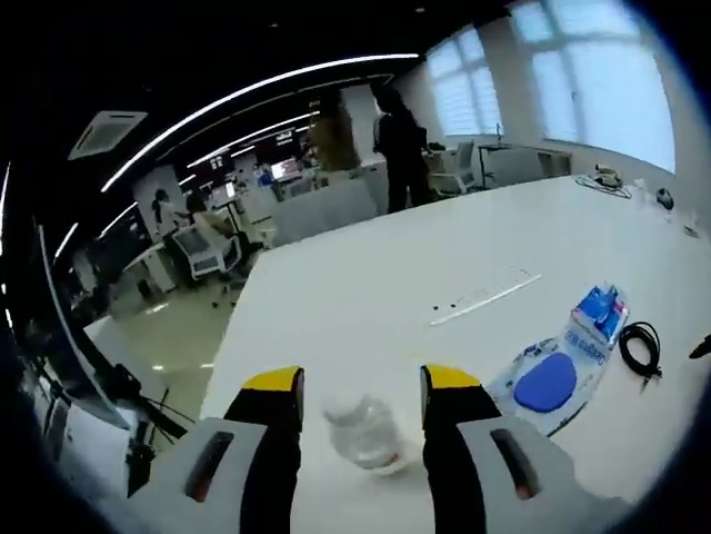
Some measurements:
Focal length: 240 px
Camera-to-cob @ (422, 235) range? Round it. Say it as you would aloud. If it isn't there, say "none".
none
Is it the thin white strip @ (487, 300) or the surface at (324, 293) that's farther from the camera? If it isn't there, say "none".
The surface at (324, 293).
What's the camera depth reading for the blue round insert @ (548, 381)? Round it. Say it as you would aloud. If it isn't there, say "none".
Twenty-one centimetres.
Where in the image can you see the office floor? If it isn't there, say "none".
(166, 334)
Locate a white table with one point. If it isn't there, say "none".
(368, 278)
